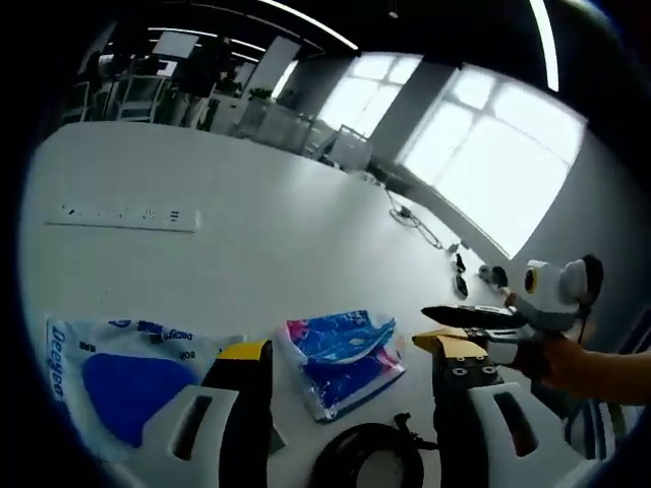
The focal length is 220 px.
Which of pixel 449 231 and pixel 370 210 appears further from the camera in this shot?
pixel 449 231

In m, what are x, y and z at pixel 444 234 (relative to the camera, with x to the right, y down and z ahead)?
(0.559, -0.095, 1.152)

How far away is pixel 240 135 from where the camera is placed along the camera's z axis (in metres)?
1.617

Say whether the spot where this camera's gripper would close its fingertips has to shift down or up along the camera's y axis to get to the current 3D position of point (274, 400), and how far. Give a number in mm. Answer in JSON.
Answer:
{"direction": "down", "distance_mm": 75}

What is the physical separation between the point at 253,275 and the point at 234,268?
2.5 cm

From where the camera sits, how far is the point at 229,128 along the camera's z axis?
6.212ft

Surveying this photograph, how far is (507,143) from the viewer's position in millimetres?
1502

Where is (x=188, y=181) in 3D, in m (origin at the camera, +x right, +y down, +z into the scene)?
(-0.294, -0.129, 0.307)

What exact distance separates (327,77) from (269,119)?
3.414 meters

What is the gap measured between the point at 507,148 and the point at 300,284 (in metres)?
2.302

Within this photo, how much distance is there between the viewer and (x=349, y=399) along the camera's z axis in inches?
6.72

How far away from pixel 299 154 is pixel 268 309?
1764 mm

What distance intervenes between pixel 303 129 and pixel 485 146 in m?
1.789

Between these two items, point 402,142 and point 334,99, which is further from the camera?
point 334,99

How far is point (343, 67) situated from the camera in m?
3.259

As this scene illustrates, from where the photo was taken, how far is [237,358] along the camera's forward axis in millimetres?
79

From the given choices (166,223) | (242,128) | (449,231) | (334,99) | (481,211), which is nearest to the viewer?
(166,223)

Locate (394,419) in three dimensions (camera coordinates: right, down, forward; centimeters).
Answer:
(4.7, 16.8, 16.3)

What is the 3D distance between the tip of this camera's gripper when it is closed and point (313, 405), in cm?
8.4

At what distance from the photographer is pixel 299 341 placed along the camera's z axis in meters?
0.192

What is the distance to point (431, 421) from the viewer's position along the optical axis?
7.29 inches

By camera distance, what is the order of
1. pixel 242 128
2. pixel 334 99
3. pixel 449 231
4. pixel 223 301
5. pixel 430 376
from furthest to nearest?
pixel 334 99, pixel 242 128, pixel 449 231, pixel 430 376, pixel 223 301

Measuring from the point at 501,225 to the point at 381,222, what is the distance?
5.388 feet

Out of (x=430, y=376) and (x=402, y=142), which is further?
(x=402, y=142)

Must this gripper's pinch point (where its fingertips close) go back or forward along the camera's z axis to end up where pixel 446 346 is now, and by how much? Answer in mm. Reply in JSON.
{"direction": "back", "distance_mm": 30}

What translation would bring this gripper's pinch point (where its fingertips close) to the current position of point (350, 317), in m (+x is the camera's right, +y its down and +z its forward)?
(0.007, 0.031, 0.130)

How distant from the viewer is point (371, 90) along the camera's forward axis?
2.791 meters
